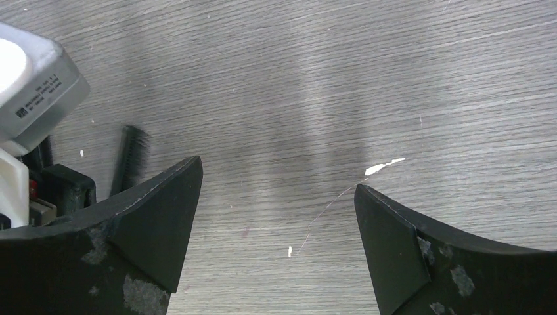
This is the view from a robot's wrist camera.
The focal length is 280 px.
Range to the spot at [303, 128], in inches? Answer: 7.6 inches
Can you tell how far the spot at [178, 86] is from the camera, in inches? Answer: 8.1 inches
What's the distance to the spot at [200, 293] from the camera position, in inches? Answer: 8.9 inches
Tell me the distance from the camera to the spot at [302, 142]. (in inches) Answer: 7.7 inches
